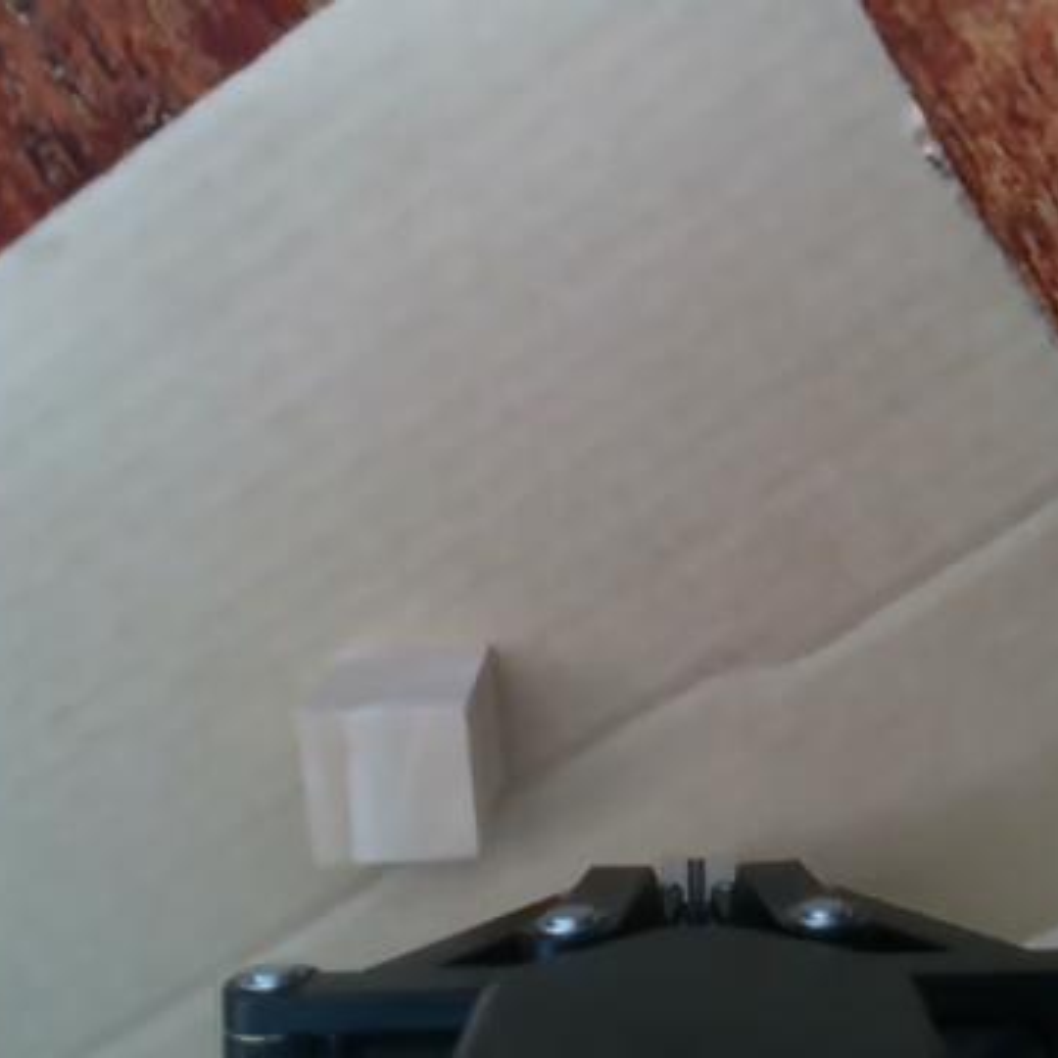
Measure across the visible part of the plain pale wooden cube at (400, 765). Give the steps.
Real size ≈ 3.9 cm
Edges: (394, 652), (406, 858)
Size in the image = √((406 − 394)² + (858 − 652)²) = 206 px
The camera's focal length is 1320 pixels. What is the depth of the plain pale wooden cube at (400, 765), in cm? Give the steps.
Distance = focal length × real size ÷ size in the image = 1320 × 3.9 ÷ 206 = 25.0 cm
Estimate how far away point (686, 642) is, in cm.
26.5
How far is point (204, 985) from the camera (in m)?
0.287
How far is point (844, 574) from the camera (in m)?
0.262
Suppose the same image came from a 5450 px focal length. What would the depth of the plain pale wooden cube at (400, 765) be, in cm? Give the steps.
Distance = focal length × real size ÷ size in the image = 5450 × 3.9 ÷ 206 = 103.2 cm
